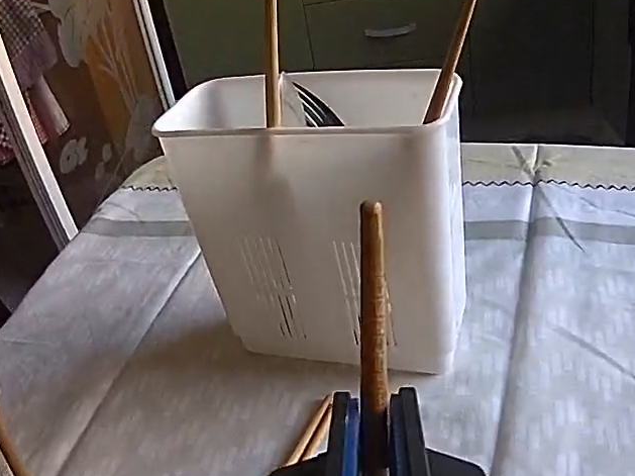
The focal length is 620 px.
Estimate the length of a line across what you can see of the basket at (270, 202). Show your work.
True span ≈ 16.1 cm
Opposite edges: (305, 73), (314, 359)
Span in pixels = √((314 - 305)² + (359 - 73)²) = 286 px
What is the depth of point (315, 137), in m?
0.259
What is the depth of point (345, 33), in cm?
173.3
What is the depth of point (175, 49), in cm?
175.8
